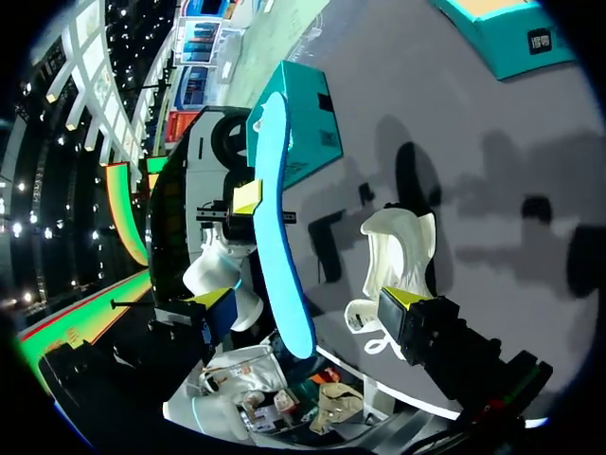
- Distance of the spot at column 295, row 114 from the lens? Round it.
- Somewhere near 0.42 meters.
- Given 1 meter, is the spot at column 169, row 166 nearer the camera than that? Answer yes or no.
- No.
